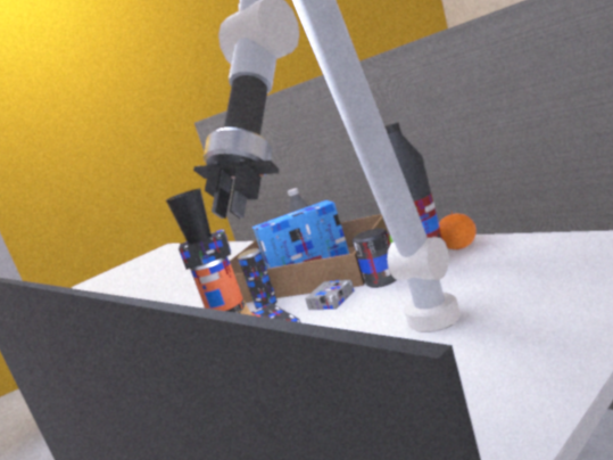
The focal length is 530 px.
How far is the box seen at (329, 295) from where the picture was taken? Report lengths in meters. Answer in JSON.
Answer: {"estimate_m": 1.08}
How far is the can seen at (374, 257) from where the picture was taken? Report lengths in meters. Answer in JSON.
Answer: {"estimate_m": 1.10}
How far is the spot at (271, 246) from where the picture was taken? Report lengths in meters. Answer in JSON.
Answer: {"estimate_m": 1.29}
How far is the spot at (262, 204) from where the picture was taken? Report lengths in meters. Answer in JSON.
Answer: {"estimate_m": 2.40}
